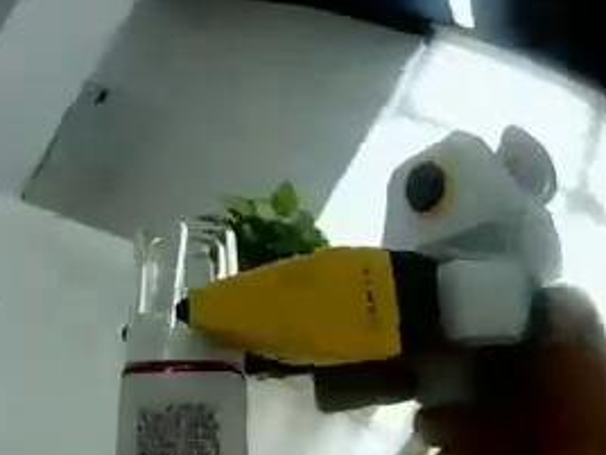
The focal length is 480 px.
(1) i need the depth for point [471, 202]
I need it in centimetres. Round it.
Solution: Its depth is about 19 centimetres.
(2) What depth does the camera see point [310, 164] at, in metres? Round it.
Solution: It's about 2.69 metres away.
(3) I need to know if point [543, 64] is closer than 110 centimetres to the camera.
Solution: nope
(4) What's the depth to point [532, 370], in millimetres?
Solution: 170 millimetres.
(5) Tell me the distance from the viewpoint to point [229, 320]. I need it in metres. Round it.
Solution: 0.10 metres or so.
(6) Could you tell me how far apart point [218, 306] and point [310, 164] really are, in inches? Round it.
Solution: About 103 inches.
